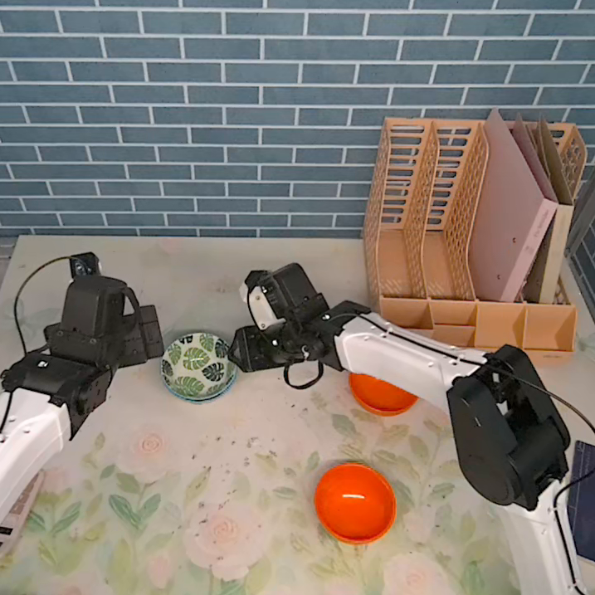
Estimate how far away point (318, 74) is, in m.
0.99
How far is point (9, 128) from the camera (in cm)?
106.9
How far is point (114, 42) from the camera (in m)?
0.95
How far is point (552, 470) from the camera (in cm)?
59.3
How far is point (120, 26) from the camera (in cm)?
93.1
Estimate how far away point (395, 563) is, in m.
0.85
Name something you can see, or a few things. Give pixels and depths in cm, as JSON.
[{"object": "peach desk file organizer", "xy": [573, 148], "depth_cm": 104.5}, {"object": "pink folder", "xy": [516, 215], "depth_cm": 90.9}, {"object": "brown folder", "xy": [544, 285], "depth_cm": 99.1}]
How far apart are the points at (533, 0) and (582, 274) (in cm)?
58.4
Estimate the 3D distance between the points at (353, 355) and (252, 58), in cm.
52.9
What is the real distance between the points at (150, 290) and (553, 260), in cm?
69.9
